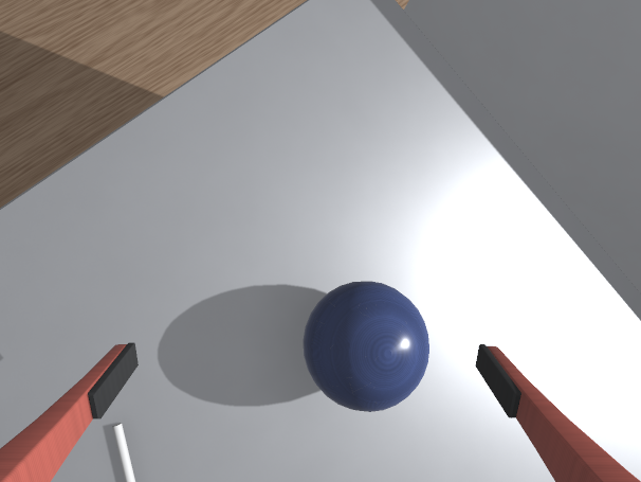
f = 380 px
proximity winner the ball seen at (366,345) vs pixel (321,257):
ball seen at (366,345)
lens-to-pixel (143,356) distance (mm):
212
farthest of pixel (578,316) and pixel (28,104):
pixel (28,104)
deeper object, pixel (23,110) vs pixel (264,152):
pixel (23,110)
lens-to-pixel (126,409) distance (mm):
208
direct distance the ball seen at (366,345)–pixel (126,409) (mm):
139
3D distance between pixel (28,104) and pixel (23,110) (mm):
19
